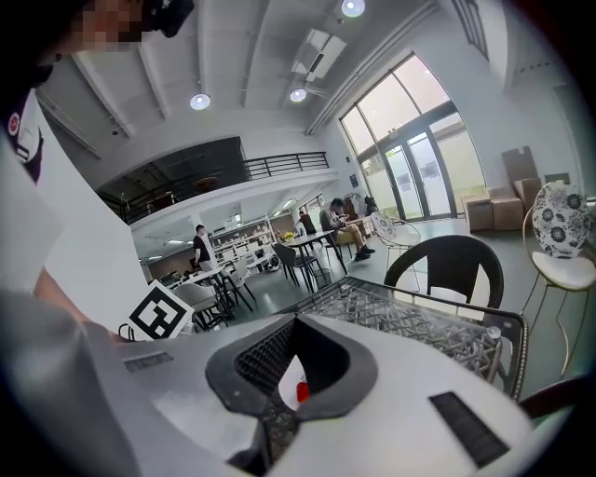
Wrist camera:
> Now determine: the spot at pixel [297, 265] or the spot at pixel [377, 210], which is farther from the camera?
the spot at pixel [377, 210]
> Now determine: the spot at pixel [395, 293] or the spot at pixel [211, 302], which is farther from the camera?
the spot at pixel [211, 302]
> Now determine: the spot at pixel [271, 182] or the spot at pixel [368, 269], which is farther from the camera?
the spot at pixel [271, 182]
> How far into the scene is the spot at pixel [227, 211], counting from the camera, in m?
roughly 4.76 metres
